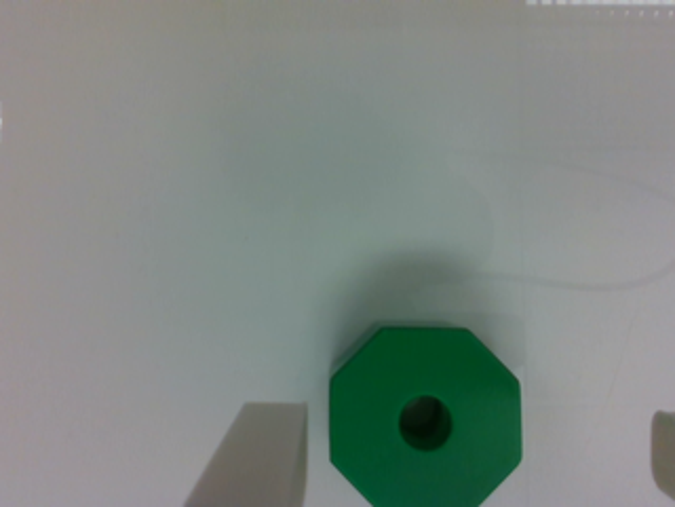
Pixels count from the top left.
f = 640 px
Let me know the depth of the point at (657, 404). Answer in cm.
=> 22.9 centimeters
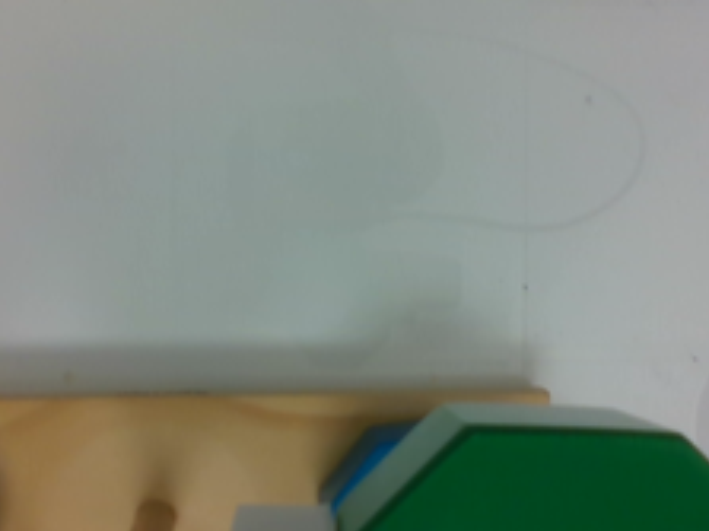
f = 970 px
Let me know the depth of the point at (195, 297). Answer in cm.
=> 34.7 centimeters
